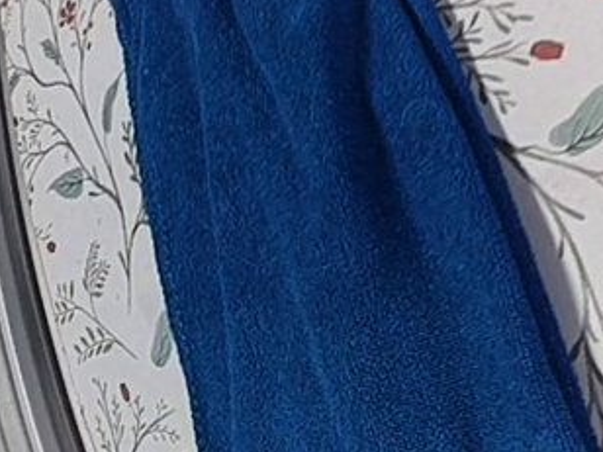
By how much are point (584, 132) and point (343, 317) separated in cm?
8.6

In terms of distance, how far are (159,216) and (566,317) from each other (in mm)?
157

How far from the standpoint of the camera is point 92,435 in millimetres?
284

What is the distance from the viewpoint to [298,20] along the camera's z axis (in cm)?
20.1

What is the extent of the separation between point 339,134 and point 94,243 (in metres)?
0.150

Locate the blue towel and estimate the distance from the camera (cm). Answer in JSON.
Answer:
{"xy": [341, 257], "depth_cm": 18.6}

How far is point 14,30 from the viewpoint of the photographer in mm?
367

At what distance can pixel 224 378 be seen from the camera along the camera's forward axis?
0.752ft

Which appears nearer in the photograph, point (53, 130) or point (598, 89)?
point (598, 89)

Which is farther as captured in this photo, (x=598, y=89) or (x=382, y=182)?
(x=382, y=182)

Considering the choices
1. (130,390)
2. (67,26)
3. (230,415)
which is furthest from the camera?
(67,26)

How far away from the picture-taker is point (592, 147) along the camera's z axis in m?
0.160

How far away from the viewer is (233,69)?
228mm

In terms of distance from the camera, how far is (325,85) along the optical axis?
192 millimetres

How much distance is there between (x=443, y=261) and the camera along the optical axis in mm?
174

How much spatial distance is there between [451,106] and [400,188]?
2.7cm

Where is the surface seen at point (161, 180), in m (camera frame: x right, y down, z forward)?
(-0.054, -0.017, 0.255)

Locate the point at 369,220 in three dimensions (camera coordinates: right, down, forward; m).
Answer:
(0.019, -0.002, 0.183)
